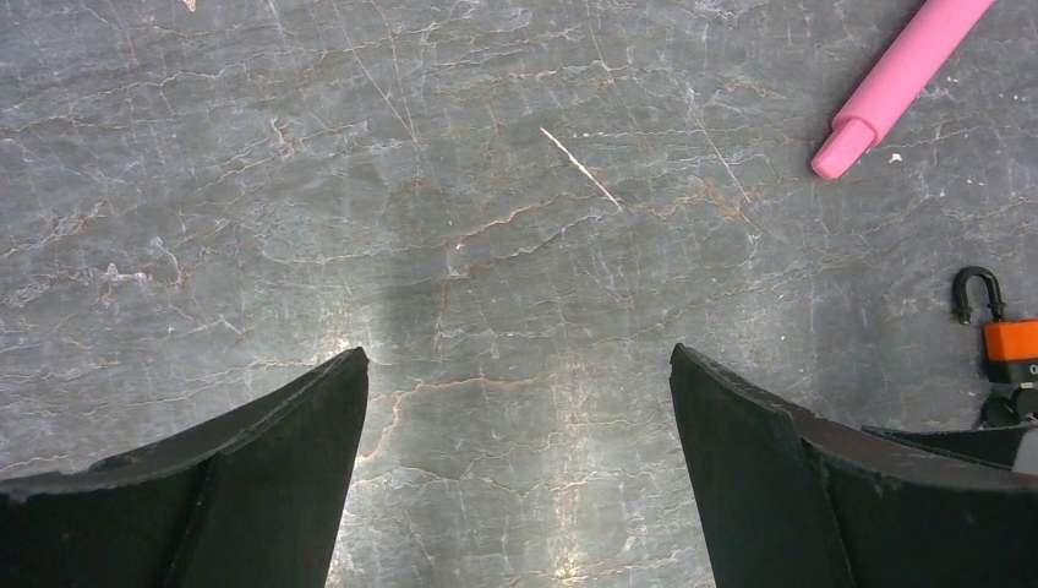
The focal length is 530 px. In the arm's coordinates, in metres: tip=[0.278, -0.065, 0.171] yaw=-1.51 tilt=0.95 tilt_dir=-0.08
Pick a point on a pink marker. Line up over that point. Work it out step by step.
Pink marker: at (939, 27)
Where the gripper would land: (470, 344)
Offset right in the picture ≈ 0.297 m
Offset up in the picture ≈ 0.201 m
Picture right, in the arm's axes = (cos(yaw), sin(yaw)) = (cos(-1.51), sin(-1.51)) = (0.061, -0.998)
Picture up, in the arm's axes = (-sin(yaw), cos(yaw)) = (0.998, 0.061)
Move = offset right * picture right + offset up * picture up = 0.297 * (0.061, -0.998) + 0.201 * (0.998, 0.061) = (0.219, -0.284) m
New position = tip + move = (0.278, -0.065) + (0.219, -0.284) = (0.497, -0.349) m
Length of the move = sqrt(0.219^2 + (-0.284)^2) = 0.359 m
Lined up before moving (within 0.02 m)? 0.359 >= 0.02, so no
